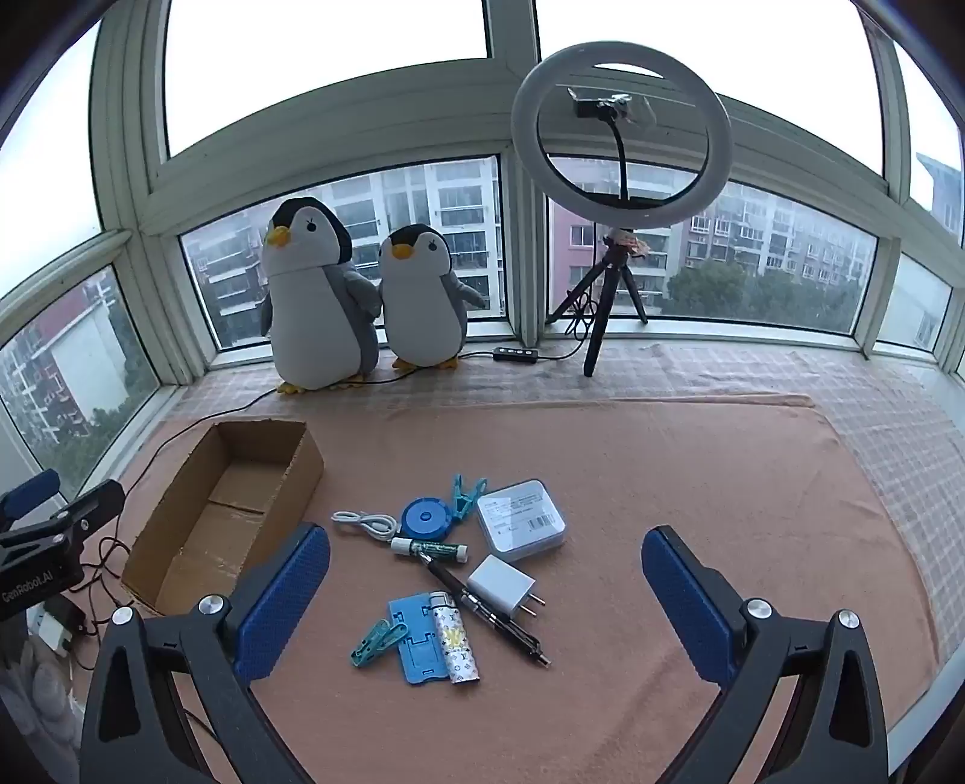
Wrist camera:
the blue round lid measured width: 4.9 cm
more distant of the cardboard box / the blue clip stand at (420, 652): The cardboard box
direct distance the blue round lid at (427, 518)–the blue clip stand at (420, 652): 13.0 cm
